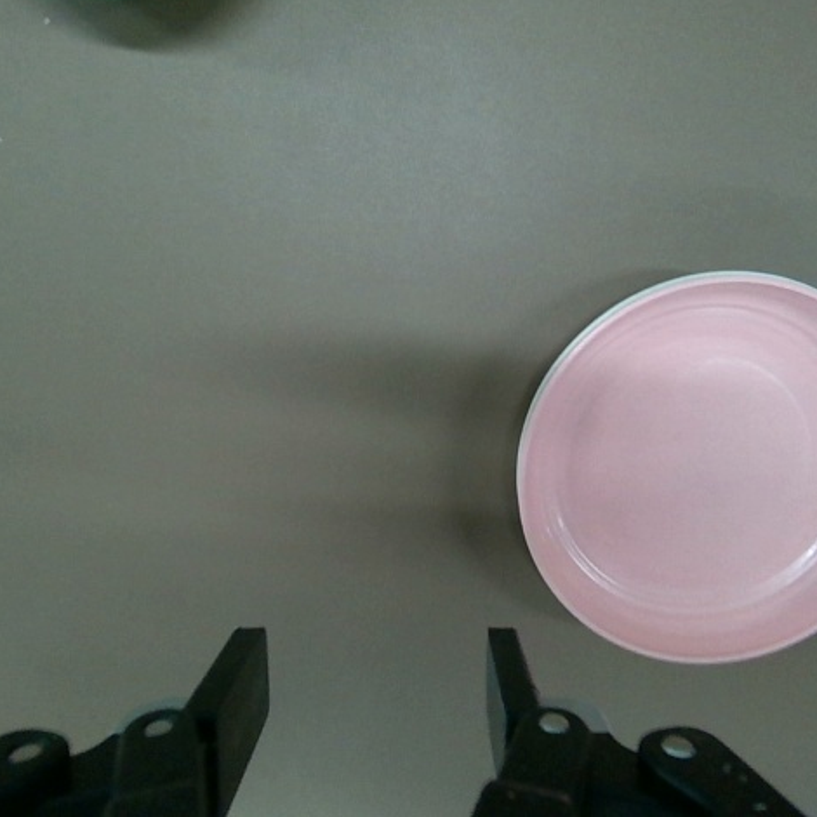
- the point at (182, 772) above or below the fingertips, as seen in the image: below
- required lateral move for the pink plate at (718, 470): right
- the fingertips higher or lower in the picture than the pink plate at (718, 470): lower
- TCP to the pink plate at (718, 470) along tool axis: 7 inches
